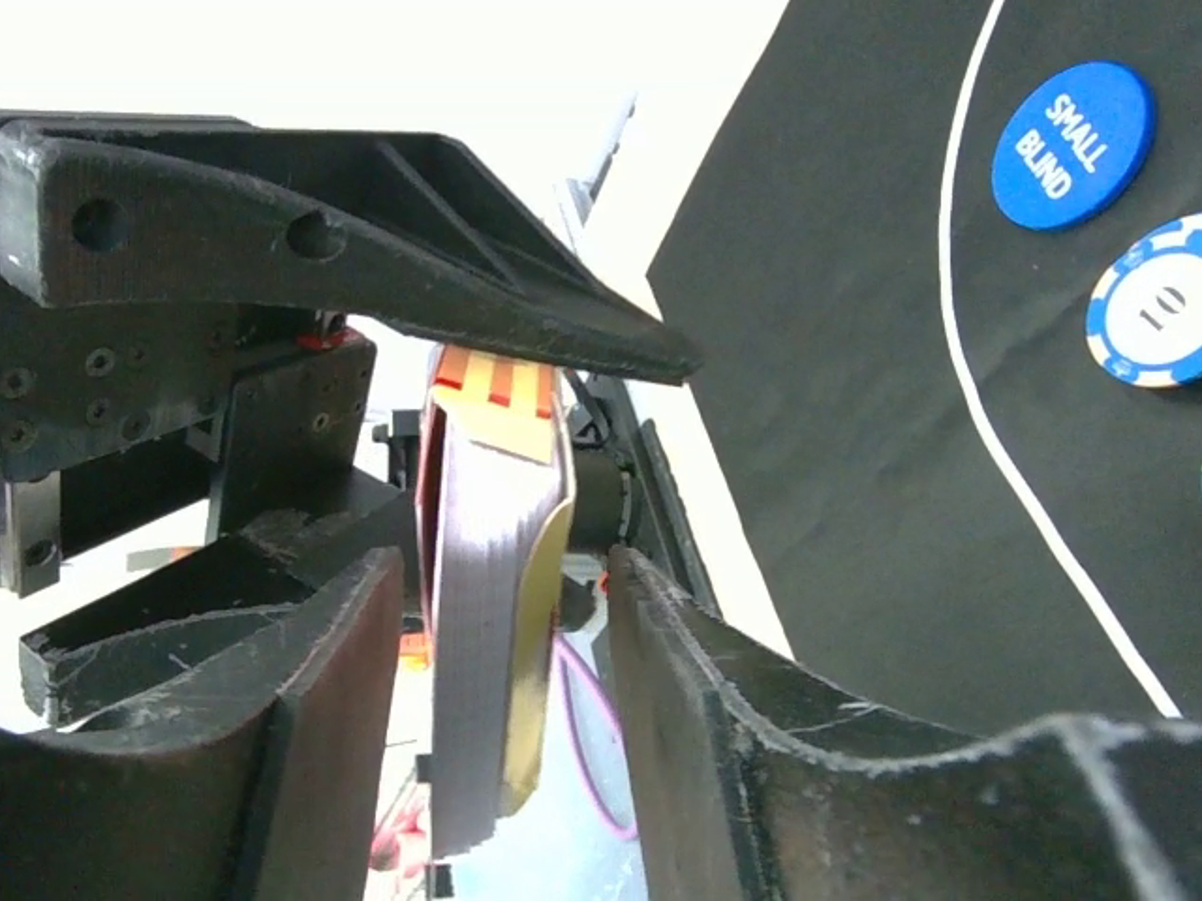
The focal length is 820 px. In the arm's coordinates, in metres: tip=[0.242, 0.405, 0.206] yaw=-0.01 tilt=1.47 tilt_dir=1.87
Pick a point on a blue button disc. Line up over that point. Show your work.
Blue button disc: pixel (1080, 130)
Going straight down, the gripper lands at: (496, 605)
Gap right in the picture ≈ 0.027 m
Gap up in the picture ≈ 0.153 m
Picture right, in the arm's axes = (cos(yaw), sin(yaw)) = (cos(-0.01), sin(-0.01)) = (1.000, -0.010)
Picture up, in the arm's axes = (-sin(yaw), cos(yaw)) = (0.010, 1.000)
Move = gap right × picture right + gap up × picture up = 0.027 × (1.000, -0.010) + 0.153 × (0.010, 1.000) = (0.029, 0.153) m
Target = tip + move = (0.242, 0.405) + (0.029, 0.153) = (0.271, 0.558) m
Length of the move = √(0.029² + 0.153²) = 0.156 m
Lined up to begin with (within 0.02 m)? 0.156 ≥ 0.02, so no
